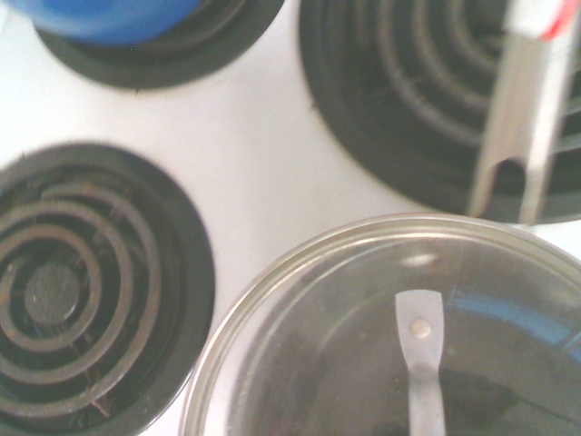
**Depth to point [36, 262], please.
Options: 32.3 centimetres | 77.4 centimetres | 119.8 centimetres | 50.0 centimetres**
32.3 centimetres

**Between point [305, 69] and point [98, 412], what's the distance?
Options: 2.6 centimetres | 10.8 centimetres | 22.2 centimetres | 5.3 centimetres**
22.2 centimetres

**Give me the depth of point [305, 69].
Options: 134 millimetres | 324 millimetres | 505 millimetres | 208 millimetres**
324 millimetres

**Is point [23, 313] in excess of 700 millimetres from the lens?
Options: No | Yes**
No

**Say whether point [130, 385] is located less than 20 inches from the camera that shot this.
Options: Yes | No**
Yes

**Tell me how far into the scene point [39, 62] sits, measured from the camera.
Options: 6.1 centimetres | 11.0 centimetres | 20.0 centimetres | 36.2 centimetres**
36.2 centimetres

